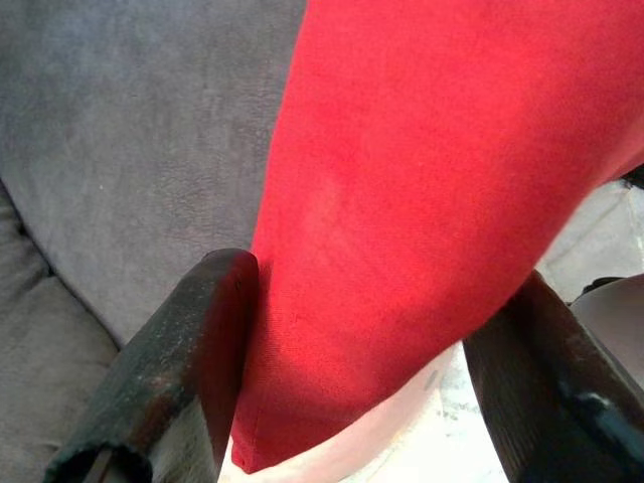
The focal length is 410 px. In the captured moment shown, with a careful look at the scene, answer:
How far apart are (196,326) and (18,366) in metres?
0.312

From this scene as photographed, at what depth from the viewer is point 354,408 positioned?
0.075 meters

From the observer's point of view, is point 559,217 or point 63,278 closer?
point 559,217

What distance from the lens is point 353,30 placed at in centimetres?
6.6

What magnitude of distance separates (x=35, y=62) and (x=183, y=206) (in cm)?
21.9

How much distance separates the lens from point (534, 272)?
70 millimetres

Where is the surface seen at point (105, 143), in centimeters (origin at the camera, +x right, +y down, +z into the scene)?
(-17.6, -7.8, 33.3)

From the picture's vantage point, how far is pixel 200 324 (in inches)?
2.47

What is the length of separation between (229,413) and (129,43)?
1.133ft

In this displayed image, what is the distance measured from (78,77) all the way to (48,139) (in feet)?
0.201

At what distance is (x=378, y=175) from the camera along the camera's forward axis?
0.062m

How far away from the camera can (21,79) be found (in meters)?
0.390

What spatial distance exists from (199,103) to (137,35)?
0.083m

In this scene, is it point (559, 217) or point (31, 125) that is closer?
point (559, 217)

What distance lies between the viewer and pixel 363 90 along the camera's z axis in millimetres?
64

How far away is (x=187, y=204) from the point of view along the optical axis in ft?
1.041

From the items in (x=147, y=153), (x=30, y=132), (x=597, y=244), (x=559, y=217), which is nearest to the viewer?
(x=559, y=217)

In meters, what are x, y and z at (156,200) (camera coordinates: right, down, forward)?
(-0.129, -0.030, 0.321)

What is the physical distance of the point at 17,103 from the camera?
39.0 cm

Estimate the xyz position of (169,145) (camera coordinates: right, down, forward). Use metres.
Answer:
(-0.117, -0.072, 0.315)

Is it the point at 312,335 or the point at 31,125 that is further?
the point at 31,125

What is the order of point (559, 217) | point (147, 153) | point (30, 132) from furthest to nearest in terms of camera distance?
point (30, 132)
point (147, 153)
point (559, 217)

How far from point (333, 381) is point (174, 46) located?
317 mm
